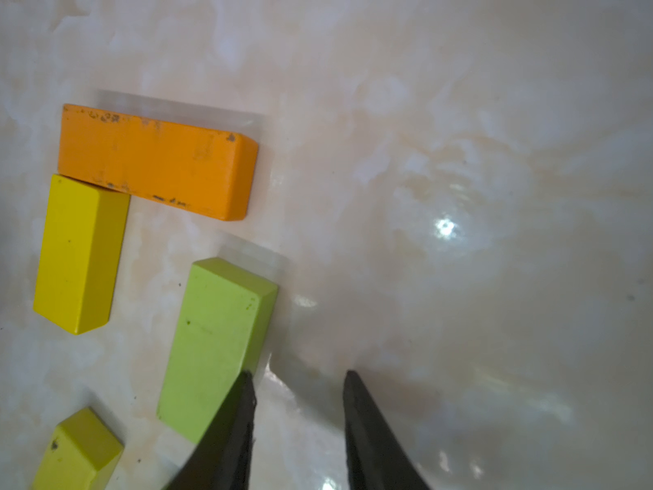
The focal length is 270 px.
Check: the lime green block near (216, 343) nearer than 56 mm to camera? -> Nope
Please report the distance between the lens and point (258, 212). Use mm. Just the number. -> 104
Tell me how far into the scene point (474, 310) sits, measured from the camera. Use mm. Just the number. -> 90
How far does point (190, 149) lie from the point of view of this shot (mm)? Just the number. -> 93
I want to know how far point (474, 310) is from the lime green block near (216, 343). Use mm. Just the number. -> 85
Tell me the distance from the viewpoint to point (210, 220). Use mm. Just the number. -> 108
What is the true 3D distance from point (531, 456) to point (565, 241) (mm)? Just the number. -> 61
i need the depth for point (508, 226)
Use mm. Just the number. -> 87
